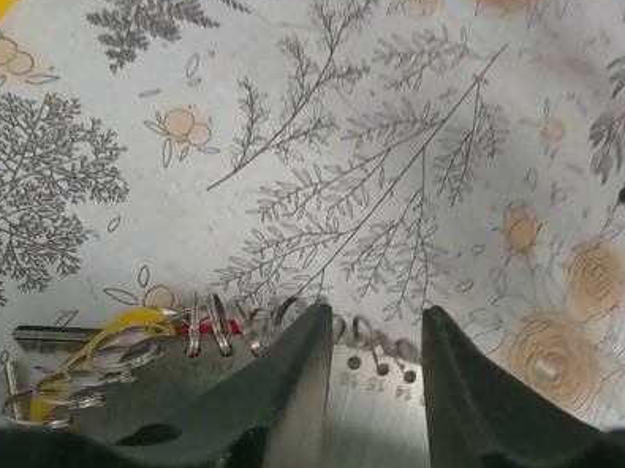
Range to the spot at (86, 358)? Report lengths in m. The depth is 0.194 m.
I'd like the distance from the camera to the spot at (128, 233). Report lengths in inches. Around 8.1 in.
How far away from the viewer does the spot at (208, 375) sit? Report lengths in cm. Roughly 19.7 cm from the viewpoint.
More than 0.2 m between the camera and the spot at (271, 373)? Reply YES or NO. NO.
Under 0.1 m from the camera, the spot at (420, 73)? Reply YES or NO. NO.
